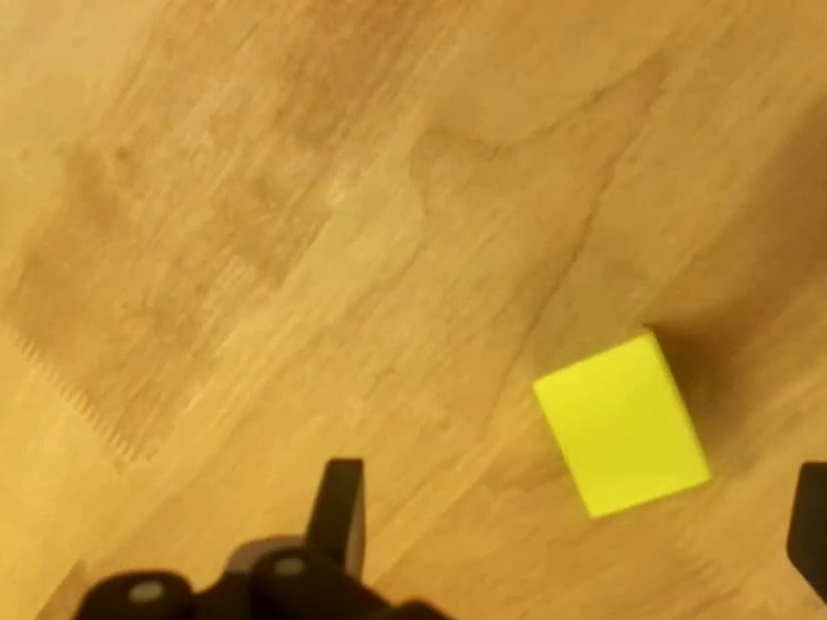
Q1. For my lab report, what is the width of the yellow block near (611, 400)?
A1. Roughly 1.1 inches.

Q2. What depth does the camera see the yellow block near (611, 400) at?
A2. Roughly 6.8 inches.

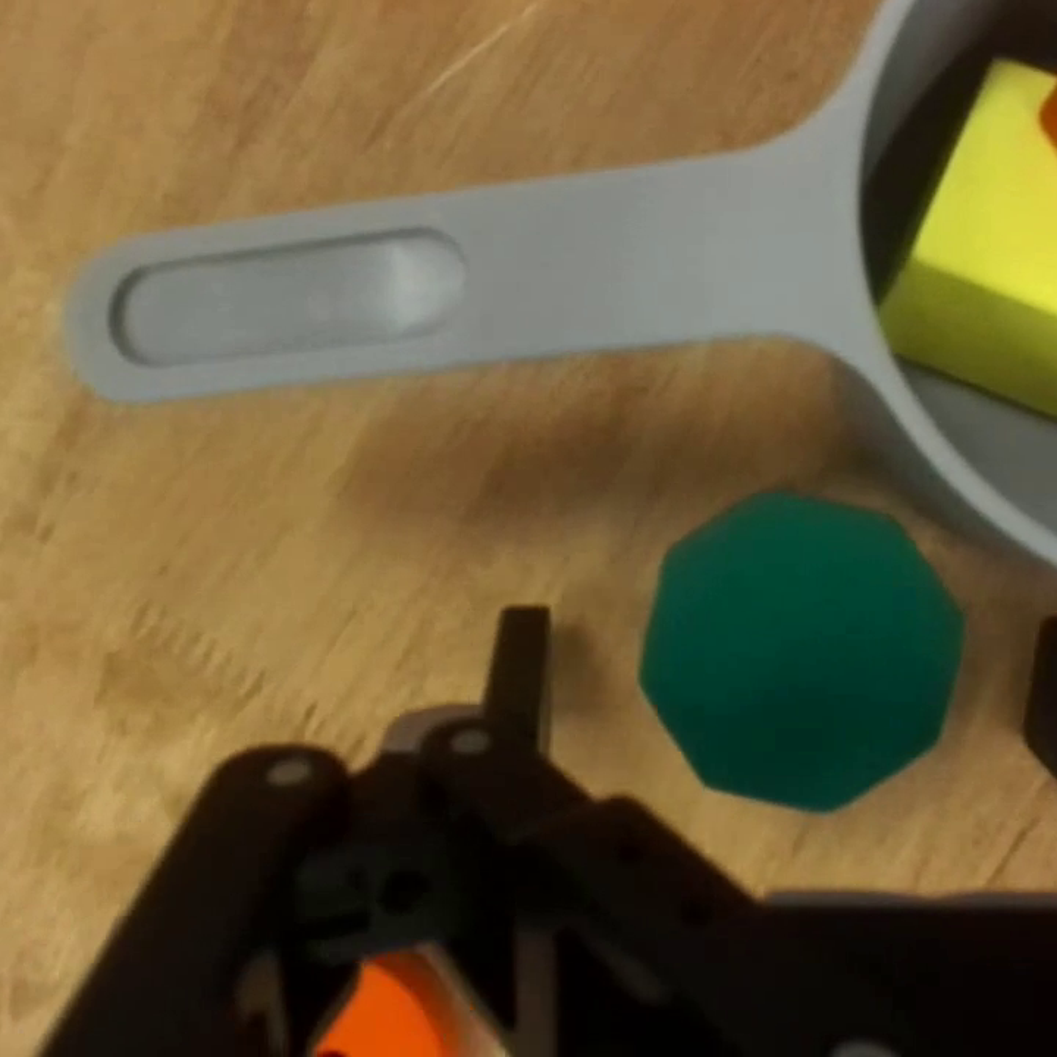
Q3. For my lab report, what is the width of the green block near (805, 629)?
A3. Roughly 1.4 inches.

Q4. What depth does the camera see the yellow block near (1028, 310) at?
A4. Roughly 5.2 inches.

